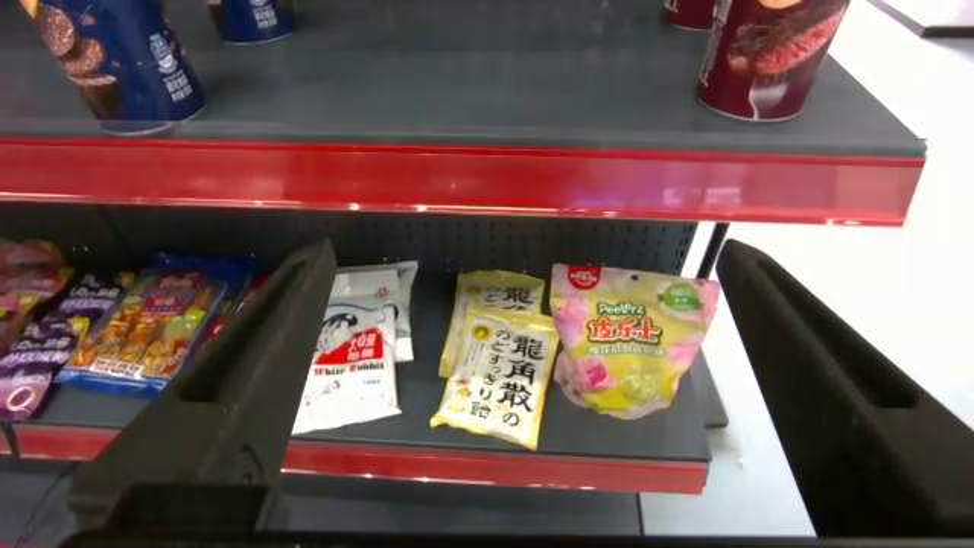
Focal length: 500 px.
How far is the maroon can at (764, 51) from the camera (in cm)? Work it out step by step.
Actual span ≈ 6.3 cm
Opposite edges: (709, 38), (820, 66)
Apparent span = √((820 - 709)² + (66 - 38)²) = 114 px
Depth = focal length × actual span / apparent span = 500 × 6.3 / 114 = 27.6 cm
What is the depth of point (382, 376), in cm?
64.5
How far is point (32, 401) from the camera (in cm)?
65.2
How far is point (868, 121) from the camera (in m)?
0.305
